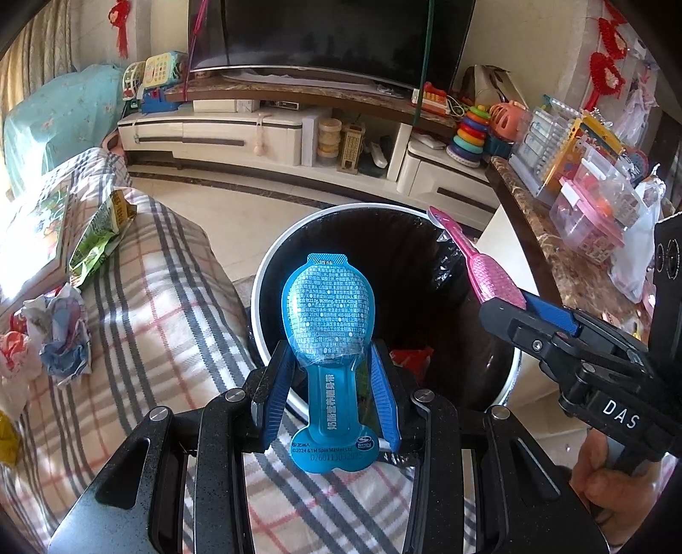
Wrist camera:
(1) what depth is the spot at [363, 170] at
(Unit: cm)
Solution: Around 102.6 cm
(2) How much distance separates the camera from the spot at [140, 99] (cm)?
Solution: Around 91.8 cm
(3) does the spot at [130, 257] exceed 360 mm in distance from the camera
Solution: No
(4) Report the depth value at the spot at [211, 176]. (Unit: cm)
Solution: Around 110.2 cm
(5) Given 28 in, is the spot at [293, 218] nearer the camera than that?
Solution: No
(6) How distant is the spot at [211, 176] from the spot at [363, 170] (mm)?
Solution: Around 710 mm
